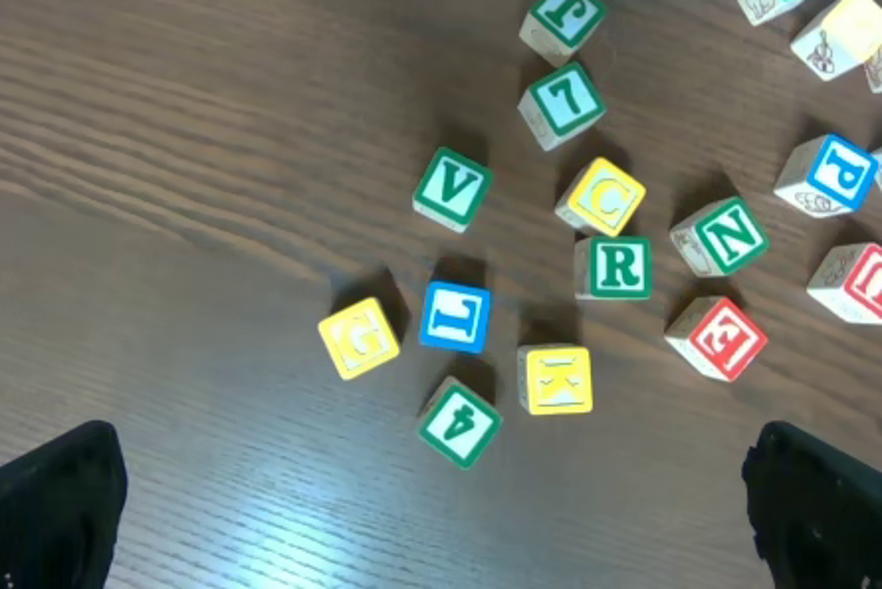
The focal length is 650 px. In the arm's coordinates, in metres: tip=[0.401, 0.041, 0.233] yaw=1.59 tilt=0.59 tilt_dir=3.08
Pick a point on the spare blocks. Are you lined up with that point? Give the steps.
Spare blocks: at (615, 268)
Spot straight below the gripper: (403, 361)
Error right in the image ≈ 0.101 m
Error up in the image ≈ 0.046 m
Image right, in the arm's axes = (cos(yaw), sin(yaw)) = (cos(1.59), sin(1.59)) = (-0.019, 1.000)
Image up, in the arm's axes = (-sin(yaw), cos(yaw)) = (-1.000, -0.019)
Move = error right · image right + error up · image up = 0.101 · (-0.019, 1.000) + 0.046 · (-1.000, -0.019) = (-0.048, 0.100) m
Goal = tip + move = (0.401, 0.041) + (-0.048, 0.100) = (0.353, 0.141) m
Distance to move = √((-0.048)² + 0.100²) = 0.111 m
Lined up (within 0.02 m)? 0.111 ≥ 0.02, so no
